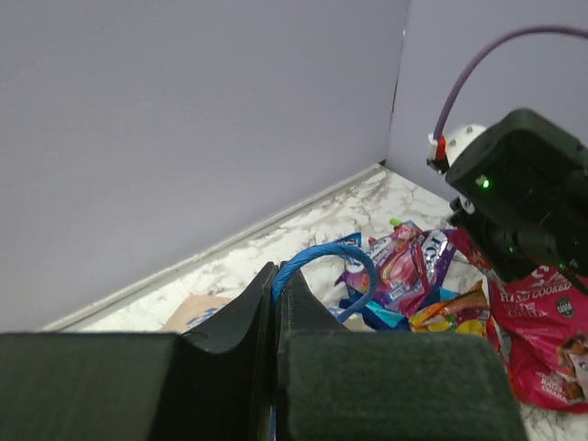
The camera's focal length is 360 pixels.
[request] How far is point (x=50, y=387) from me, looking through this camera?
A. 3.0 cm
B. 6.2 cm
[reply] A
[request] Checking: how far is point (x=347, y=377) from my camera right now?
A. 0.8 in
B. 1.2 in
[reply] B
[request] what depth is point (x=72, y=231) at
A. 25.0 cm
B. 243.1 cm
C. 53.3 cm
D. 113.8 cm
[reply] C
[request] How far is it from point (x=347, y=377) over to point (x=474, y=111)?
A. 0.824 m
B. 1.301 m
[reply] A
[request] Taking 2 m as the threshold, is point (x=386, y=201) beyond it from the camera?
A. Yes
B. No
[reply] B
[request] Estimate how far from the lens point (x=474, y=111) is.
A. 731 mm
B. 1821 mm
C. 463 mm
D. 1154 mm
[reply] A
